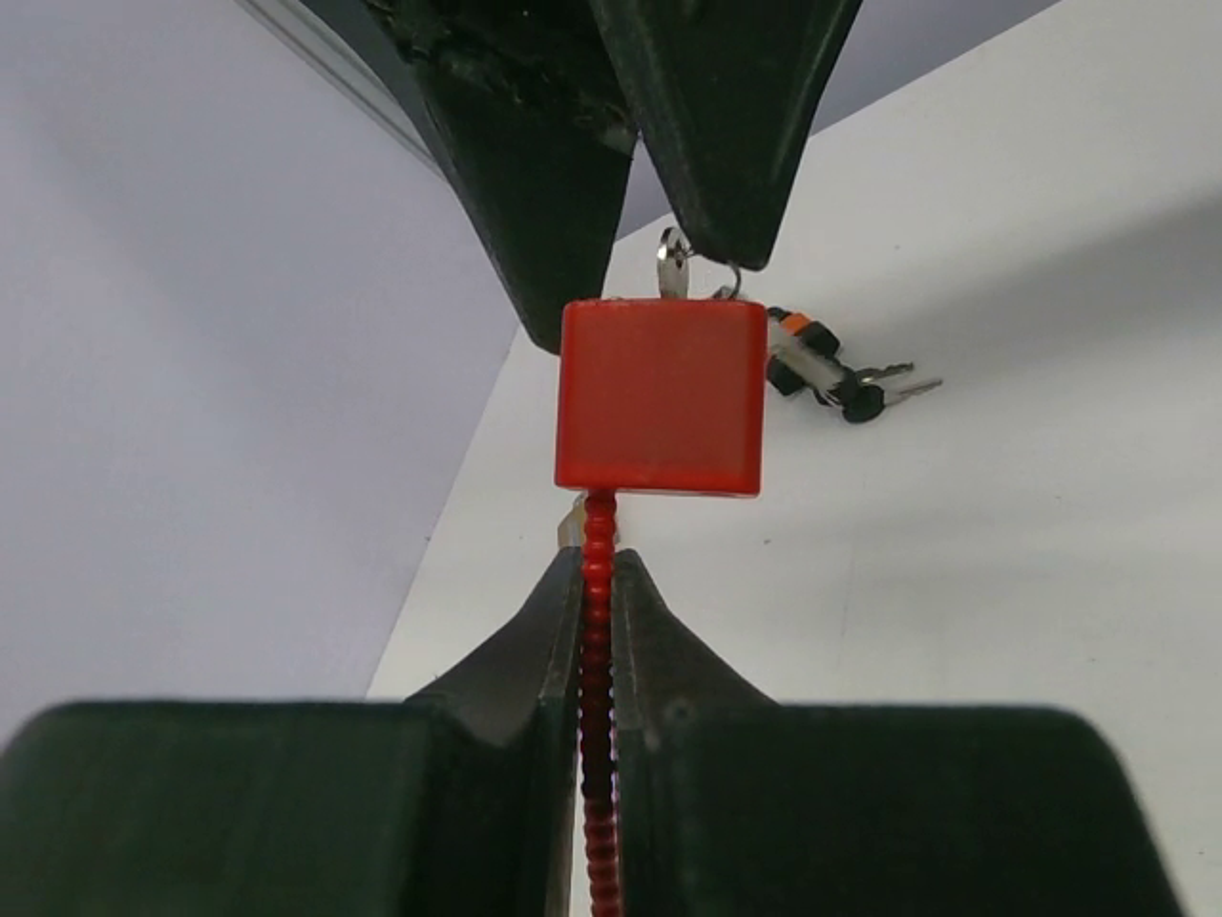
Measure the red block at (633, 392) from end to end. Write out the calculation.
Physical size ≈ 3.1 cm
Opposite edges: (559, 390), (763, 398)
Size in pixels = √((763 - 559)² + (398 - 390)²) = 204 px
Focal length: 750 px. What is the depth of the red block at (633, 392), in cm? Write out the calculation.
Depth = focal length × physical size / size in pixels = 750 × 3.1 / 204 = 11.4 cm
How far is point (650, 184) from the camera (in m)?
0.749
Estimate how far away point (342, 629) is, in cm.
64.9
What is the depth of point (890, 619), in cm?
33.4
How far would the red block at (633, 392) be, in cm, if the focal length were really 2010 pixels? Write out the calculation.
Depth = focal length × physical size / size in pixels = 2010 × 3.1 / 204 = 30.5 cm
